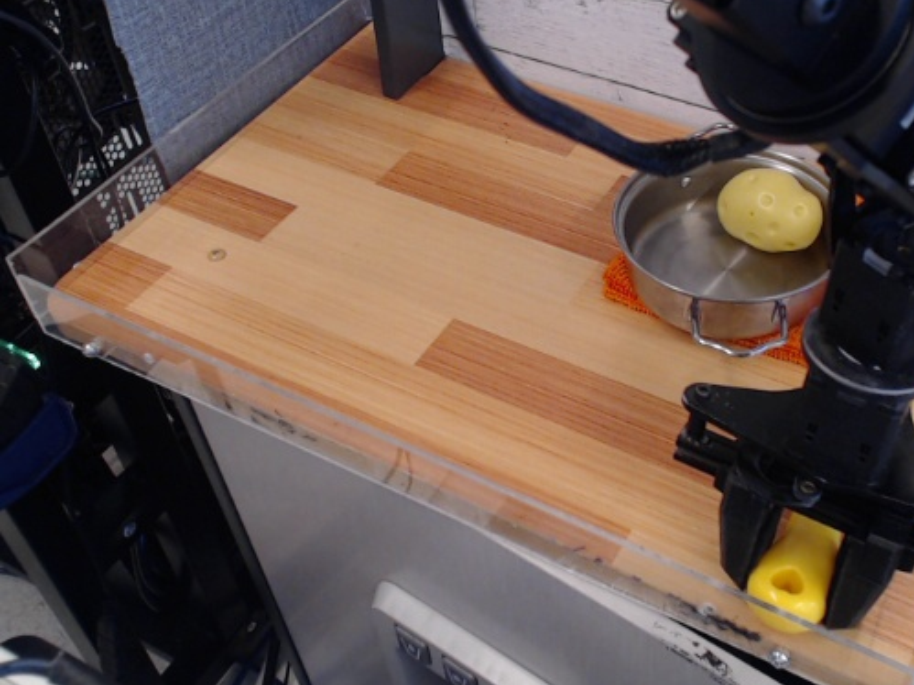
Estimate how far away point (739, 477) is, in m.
0.351
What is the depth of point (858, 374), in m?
0.302
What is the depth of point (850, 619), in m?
0.361
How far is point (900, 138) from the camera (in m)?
0.234
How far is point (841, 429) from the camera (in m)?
0.322
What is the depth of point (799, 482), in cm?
35.5
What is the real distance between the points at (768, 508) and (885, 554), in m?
0.042
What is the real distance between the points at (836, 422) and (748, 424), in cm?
3.5
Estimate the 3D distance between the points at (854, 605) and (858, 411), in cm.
7.8
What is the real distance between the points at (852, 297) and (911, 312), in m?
0.018
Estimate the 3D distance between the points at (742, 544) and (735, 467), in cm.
3.0
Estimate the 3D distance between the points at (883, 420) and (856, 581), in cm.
6.5
